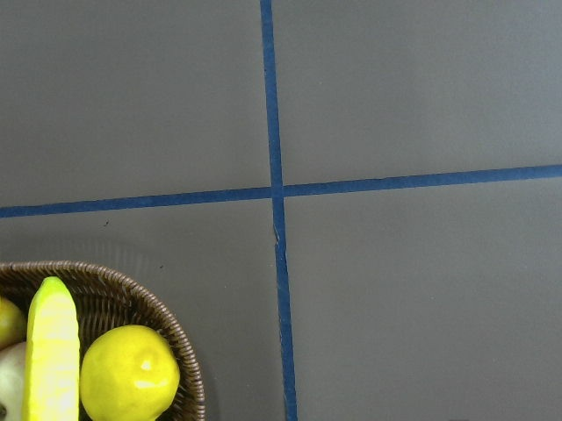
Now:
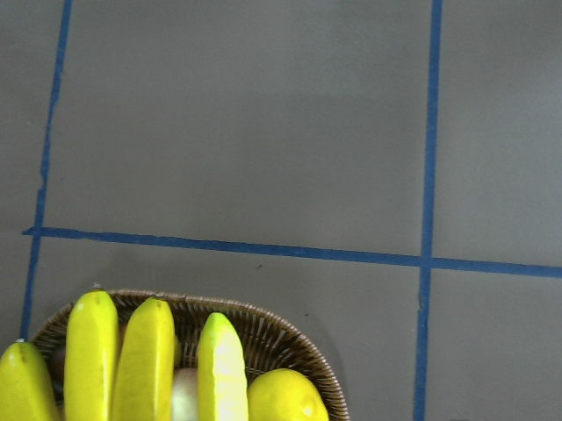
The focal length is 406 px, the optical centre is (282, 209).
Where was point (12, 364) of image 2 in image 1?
out of view
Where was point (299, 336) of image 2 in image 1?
[135, 287]
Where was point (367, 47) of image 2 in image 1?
out of view
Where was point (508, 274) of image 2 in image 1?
[364, 192]
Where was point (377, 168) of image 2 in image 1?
[215, 99]
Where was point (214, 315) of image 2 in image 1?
[46, 279]
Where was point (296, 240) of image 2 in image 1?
[140, 190]
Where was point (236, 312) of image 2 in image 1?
[73, 273]
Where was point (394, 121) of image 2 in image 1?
[227, 45]
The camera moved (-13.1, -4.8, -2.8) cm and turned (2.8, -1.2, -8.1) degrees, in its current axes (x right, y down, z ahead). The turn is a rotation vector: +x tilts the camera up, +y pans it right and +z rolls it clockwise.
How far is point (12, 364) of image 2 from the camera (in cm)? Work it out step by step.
Match in image 1: out of view, so can't triangulate
Depth ≈ 33.8 cm
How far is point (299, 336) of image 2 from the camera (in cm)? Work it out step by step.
Match in image 1: (135, 287)
Lens distortion: small
Corrected for the turn = (135, 287) rotated by (-2.8, 1.2, 8.1) degrees = (132, 286)
Shift in x = 132 − 299 = -167 px
Pixels from centre = 132 − 282 = -150 px
Depth = (focal length × move right − pixels from centre × move ahead) ÷ shift = (406 × (-13.1) − (-150) × (-2.8)) ÷ (-167) = (-5318.6 − 420) ÷ (-167) = -5738.6 ÷ (-167) = 34.4 cm
